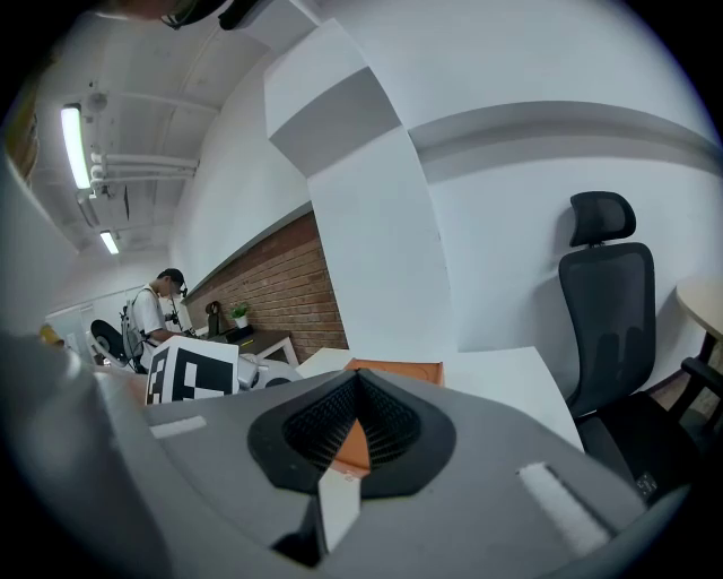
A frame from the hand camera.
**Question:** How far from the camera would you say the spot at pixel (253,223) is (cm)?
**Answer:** Depth: 87.8 cm.

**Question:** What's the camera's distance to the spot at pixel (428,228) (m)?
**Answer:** Its depth is about 0.443 m.

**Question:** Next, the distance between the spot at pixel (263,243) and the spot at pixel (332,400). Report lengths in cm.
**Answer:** Best guess: 125.4 cm.

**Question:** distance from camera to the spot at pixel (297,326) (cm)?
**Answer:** The spot at pixel (297,326) sits about 110.6 cm away.

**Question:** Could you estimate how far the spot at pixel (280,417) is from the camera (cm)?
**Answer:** 5.1 cm from the camera.

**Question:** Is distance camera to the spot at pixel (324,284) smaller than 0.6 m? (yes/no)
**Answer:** No

